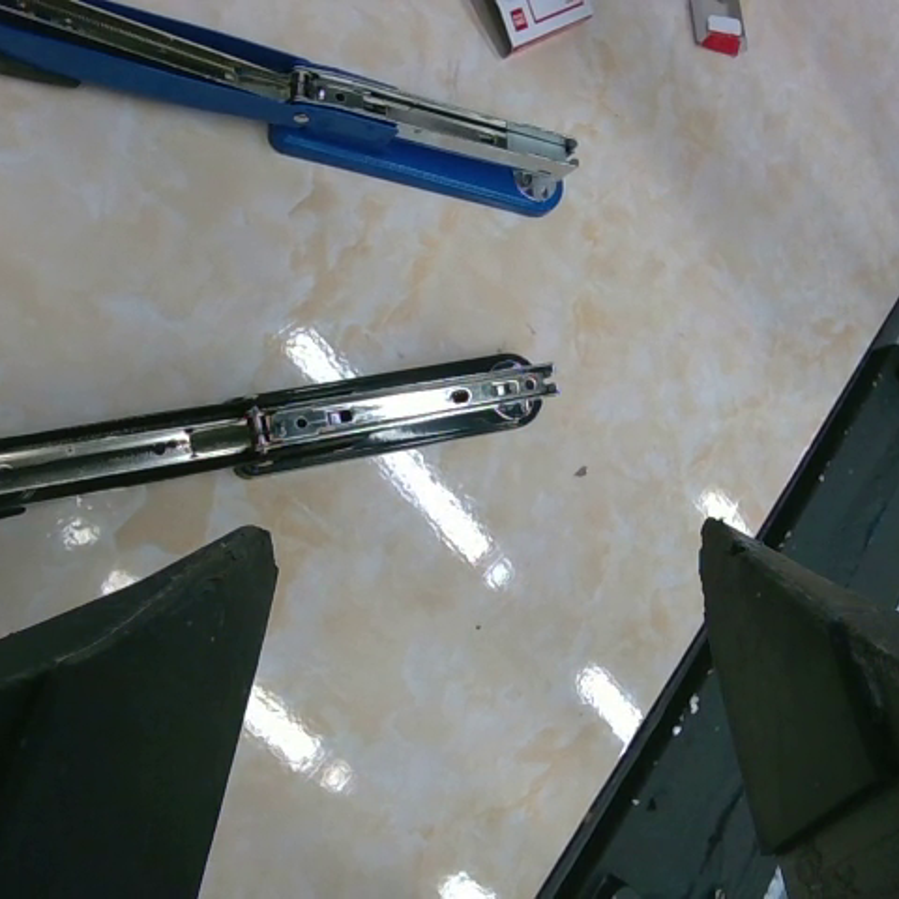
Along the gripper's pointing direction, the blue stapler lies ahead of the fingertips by 0.215 meters.
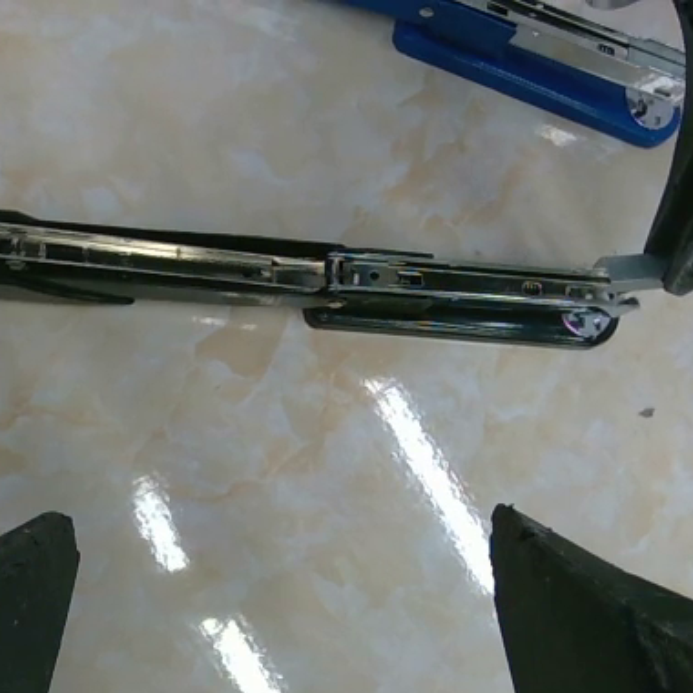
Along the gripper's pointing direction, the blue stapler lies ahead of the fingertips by 0.264 meters.
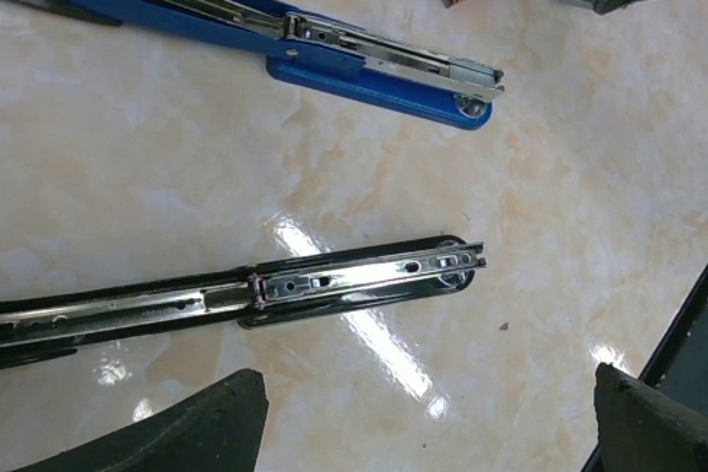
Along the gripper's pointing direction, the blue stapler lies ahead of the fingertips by 0.217 meters.
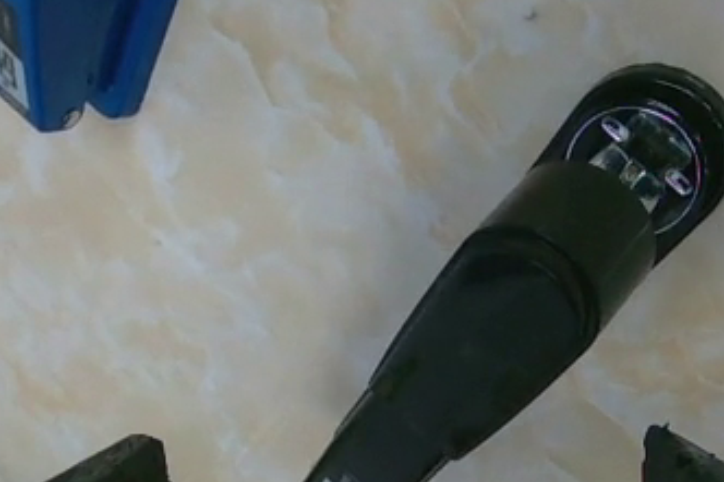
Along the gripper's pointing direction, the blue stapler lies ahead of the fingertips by 0.111 meters.
